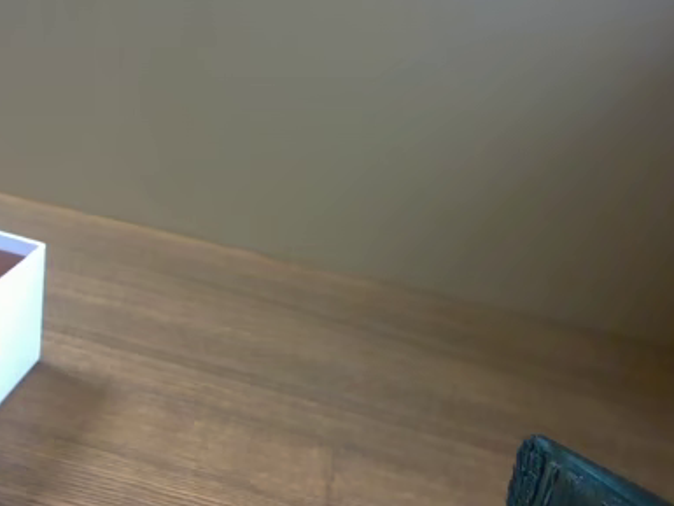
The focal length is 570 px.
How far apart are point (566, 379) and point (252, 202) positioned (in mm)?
348

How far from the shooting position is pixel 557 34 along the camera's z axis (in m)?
0.542

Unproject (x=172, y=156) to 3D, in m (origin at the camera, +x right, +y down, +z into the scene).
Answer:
(-0.173, -0.101, 0.578)

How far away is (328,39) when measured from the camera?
0.535 meters

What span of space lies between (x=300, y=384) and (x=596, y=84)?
389 millimetres

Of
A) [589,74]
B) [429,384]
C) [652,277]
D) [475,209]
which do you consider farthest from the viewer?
[652,277]

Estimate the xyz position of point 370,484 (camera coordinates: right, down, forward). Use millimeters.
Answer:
(19, 146, 366)

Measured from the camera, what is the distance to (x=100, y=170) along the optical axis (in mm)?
580

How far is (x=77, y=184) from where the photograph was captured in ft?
1.921

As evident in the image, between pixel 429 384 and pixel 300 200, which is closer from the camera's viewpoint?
pixel 429 384

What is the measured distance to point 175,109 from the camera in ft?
1.825

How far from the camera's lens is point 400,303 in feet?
2.013

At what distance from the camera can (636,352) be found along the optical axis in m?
0.667

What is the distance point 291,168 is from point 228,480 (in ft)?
1.116

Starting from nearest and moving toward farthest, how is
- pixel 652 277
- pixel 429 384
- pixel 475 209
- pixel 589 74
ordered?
1. pixel 429 384
2. pixel 589 74
3. pixel 475 209
4. pixel 652 277

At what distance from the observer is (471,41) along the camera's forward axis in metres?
0.541

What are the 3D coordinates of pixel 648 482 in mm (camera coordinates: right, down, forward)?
(225, 168, 457)

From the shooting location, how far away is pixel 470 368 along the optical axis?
21.01 inches

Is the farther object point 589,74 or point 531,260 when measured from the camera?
point 531,260

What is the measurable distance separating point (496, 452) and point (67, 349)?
321 mm

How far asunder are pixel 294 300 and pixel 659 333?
0.416 metres

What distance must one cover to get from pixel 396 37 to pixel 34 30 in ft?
1.155

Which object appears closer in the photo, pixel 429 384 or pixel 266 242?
pixel 429 384
